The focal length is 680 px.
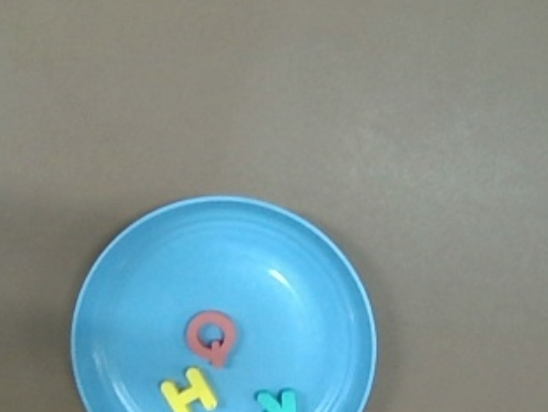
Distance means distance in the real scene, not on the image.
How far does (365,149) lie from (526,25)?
0.124 metres

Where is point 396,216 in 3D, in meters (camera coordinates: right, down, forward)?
(0.079, 0.008, 0.450)

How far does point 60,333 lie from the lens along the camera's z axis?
1.495ft

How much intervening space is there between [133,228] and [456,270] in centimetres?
21.1

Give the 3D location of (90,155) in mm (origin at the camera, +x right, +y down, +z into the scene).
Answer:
(-123, -33, 455)

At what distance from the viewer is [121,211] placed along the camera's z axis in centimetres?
45.4

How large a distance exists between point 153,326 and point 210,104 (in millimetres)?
152

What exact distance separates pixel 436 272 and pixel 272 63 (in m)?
0.173

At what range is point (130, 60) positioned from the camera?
1.490 ft

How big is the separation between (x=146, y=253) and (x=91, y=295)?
0.147 feet

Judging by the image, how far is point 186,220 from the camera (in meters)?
0.438

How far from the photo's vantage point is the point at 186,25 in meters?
0.453

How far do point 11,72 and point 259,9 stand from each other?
0.557ft

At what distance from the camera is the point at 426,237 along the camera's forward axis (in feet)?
1.475

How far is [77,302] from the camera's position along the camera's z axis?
0.427 m

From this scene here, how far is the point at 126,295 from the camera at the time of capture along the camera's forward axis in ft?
1.451

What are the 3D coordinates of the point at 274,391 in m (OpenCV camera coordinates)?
(0.000, 0.125, 0.445)

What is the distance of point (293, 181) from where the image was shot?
45.1 centimetres
